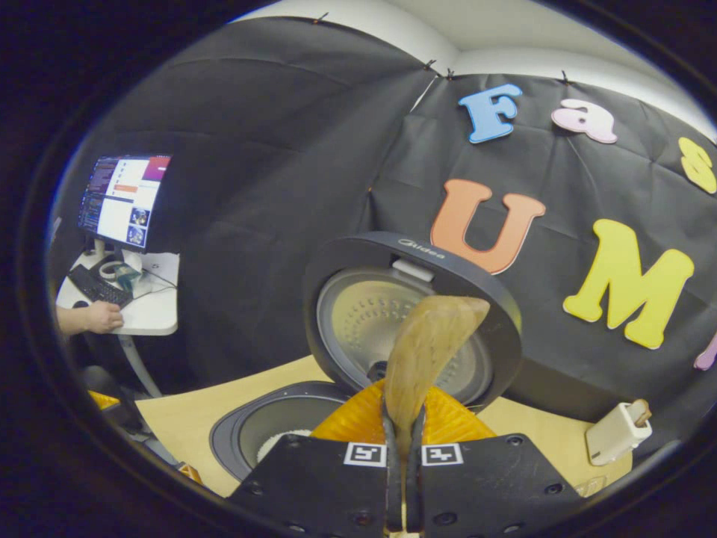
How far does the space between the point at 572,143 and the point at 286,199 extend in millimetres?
974

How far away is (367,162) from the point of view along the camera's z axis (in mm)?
860

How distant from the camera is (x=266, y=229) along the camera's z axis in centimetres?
81.8

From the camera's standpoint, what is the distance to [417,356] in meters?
0.089

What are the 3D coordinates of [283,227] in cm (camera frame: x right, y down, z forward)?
(-26.1, -16.5, 81.6)

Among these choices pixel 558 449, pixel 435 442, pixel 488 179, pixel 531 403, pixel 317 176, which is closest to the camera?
pixel 435 442

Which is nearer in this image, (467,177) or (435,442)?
(435,442)

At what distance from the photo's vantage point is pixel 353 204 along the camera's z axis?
2.945ft

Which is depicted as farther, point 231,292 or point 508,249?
point 231,292

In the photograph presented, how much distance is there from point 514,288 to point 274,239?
2.564ft

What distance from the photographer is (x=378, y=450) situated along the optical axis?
6.2 cm

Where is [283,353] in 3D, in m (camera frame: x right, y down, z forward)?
(-0.335, 0.399, 0.968)

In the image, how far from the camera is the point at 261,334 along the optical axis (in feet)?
3.061

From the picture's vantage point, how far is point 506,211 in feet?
2.016

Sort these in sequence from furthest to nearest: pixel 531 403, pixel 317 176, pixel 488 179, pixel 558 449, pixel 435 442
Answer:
pixel 317 176, pixel 488 179, pixel 531 403, pixel 558 449, pixel 435 442

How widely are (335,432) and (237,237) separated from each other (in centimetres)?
88.5

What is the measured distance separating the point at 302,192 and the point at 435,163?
0.479 metres

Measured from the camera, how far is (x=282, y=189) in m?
0.780

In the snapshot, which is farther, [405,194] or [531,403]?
[405,194]

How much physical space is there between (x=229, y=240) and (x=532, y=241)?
99.0 centimetres

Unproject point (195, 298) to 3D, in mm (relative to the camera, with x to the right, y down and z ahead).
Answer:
(-640, 106, 791)

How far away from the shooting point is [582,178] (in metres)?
0.444

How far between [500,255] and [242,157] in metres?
0.978
